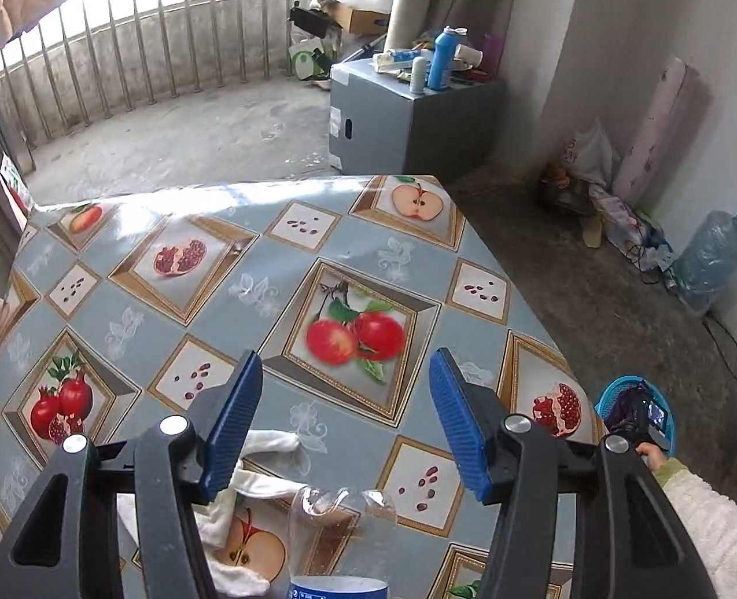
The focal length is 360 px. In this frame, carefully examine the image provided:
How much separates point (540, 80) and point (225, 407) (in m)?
1.425

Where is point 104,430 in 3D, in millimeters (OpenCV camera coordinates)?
(-225, 121, 231)

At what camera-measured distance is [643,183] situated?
1.160m

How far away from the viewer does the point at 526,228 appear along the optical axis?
1175mm

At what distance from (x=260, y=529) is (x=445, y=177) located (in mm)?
1223

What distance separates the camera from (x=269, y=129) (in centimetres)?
142.5

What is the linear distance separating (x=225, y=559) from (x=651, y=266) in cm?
153.5

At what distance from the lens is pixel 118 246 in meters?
0.350

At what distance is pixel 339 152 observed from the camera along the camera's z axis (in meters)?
1.181

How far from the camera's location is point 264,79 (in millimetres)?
1813

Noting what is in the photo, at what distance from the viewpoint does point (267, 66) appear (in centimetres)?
179.0

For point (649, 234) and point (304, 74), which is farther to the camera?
point (304, 74)

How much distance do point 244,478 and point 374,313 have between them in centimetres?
18.8

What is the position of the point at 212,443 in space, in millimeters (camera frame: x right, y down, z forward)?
(-37, 36, 76)

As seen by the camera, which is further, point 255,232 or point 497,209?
point 497,209

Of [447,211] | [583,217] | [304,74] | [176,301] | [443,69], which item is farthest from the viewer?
[304,74]

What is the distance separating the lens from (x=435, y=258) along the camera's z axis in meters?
0.384
